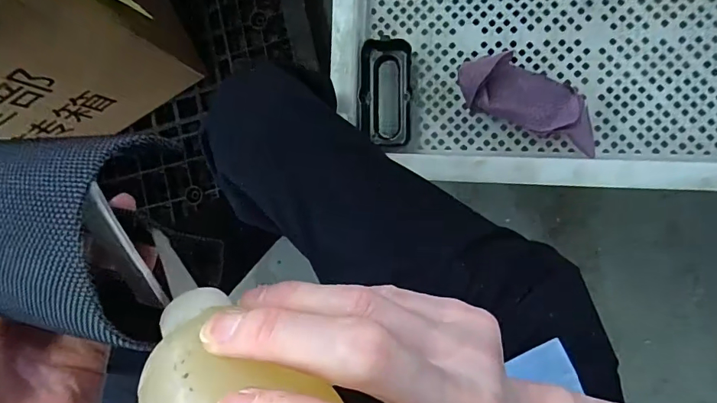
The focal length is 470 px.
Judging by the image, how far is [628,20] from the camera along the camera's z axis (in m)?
0.447

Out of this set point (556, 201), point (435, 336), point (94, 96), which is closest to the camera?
point (435, 336)

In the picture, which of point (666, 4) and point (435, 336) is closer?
point (435, 336)

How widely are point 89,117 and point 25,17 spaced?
9.89 inches

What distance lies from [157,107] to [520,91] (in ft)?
2.243

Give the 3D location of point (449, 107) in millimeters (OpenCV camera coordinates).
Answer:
(93, -97, 481)

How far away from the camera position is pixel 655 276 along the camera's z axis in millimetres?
893

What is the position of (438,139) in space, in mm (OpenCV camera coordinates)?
(83, -64, 484)

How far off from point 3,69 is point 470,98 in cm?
59.8

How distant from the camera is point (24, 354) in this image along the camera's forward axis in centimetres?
23.9

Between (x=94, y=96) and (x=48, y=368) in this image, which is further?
(x=94, y=96)

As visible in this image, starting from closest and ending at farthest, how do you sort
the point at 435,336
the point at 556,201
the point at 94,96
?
the point at 435,336, the point at 94,96, the point at 556,201

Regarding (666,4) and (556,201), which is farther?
(556,201)

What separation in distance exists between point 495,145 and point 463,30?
12.2cm

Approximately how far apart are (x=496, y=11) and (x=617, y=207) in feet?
1.925

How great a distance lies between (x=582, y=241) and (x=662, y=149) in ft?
1.658

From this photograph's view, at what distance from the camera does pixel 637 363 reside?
0.911 metres

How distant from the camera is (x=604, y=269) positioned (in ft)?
3.005

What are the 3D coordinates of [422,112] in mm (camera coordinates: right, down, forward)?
(66, -92, 484)

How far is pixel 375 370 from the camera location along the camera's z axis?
13.6 cm

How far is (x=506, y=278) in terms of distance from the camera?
37.8 centimetres

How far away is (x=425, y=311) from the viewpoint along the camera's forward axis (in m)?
0.186

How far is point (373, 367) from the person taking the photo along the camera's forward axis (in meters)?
0.136
